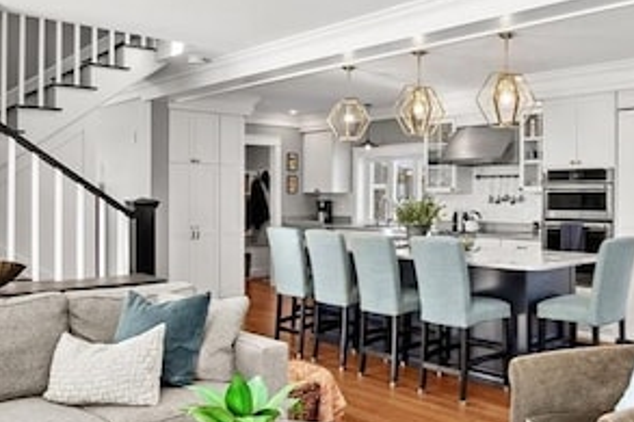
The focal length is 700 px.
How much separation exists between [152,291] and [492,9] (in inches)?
96.7

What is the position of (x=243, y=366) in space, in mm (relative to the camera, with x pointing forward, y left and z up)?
(3525, 325, -742)

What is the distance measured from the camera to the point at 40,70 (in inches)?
271

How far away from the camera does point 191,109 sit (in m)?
7.87

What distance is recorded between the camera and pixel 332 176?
1038 cm

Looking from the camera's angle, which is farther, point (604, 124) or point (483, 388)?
point (604, 124)

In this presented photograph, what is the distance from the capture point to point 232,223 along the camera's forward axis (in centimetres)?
818

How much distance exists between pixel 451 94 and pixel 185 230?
332cm

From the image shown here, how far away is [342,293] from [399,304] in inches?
22.9

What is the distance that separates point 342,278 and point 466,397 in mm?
1342

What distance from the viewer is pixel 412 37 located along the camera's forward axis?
455 centimetres

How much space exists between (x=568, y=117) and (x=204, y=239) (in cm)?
409

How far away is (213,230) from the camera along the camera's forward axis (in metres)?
8.04

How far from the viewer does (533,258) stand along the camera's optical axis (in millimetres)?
4914

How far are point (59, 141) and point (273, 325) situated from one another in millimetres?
2675

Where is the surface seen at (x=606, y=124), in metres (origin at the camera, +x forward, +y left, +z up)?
(6.03, -2.67, 0.80)

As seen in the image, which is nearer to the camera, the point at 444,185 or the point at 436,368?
the point at 436,368

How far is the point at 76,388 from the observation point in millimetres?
3157

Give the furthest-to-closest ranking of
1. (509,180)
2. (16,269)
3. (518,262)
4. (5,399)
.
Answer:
(509,180) > (518,262) > (16,269) > (5,399)

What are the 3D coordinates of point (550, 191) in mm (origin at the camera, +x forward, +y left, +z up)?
(6580, -2309, 190)

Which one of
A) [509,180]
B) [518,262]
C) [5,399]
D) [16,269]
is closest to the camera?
[5,399]

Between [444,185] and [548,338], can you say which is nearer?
[548,338]

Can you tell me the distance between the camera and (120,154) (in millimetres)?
7644
